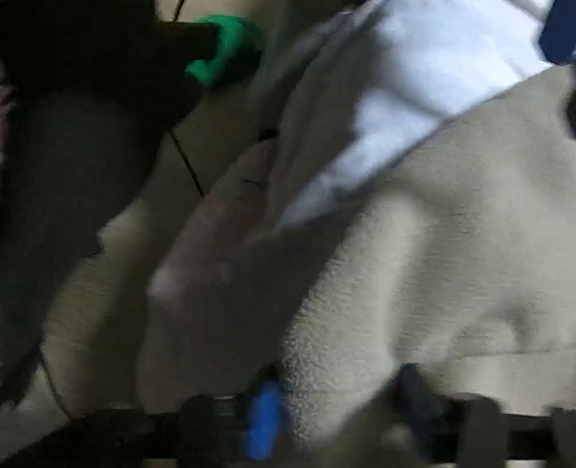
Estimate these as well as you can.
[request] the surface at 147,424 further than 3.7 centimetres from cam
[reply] Yes.
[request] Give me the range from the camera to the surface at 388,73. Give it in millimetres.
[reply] 217 millimetres.
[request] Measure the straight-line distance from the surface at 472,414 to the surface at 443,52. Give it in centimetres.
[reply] 20.0 centimetres.
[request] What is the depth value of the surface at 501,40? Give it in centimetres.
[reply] 23.9 centimetres.
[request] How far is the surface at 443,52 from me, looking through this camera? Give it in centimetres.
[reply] 22.0 centimetres.
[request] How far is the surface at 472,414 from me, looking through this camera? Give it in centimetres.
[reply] 7.8 centimetres.
